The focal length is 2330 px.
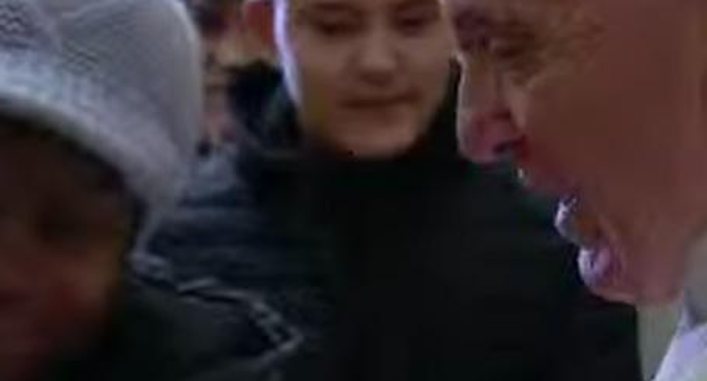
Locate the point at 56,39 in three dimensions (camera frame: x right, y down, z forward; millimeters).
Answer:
(-139, -71, 1087)

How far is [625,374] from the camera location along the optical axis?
167cm

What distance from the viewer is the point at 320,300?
65.2 inches

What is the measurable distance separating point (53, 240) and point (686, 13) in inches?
13.6

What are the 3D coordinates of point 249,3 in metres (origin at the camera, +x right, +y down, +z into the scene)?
(-0.09, -0.16, 1.94)

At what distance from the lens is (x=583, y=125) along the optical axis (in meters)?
1.22

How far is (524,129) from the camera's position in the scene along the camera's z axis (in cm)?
124

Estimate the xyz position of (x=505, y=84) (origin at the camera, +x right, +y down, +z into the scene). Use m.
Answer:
(0.08, -0.06, 1.24)

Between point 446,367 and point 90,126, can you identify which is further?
point 446,367

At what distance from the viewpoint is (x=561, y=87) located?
1.21 meters

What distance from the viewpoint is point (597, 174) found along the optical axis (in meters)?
1.24

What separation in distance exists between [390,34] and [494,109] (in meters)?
0.48

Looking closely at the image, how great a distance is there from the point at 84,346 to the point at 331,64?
66 centimetres

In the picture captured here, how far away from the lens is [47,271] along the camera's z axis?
107cm

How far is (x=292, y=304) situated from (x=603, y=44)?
1.64ft

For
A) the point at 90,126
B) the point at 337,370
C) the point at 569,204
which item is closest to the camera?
the point at 90,126

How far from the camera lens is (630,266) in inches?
49.8

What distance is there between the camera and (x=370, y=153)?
1698mm

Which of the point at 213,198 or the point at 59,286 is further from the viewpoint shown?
the point at 213,198

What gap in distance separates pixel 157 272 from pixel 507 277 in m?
0.54

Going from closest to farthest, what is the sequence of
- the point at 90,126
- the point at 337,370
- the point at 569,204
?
the point at 90,126 < the point at 569,204 < the point at 337,370

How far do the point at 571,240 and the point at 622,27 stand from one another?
0.19 meters

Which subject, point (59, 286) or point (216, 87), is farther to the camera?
point (216, 87)
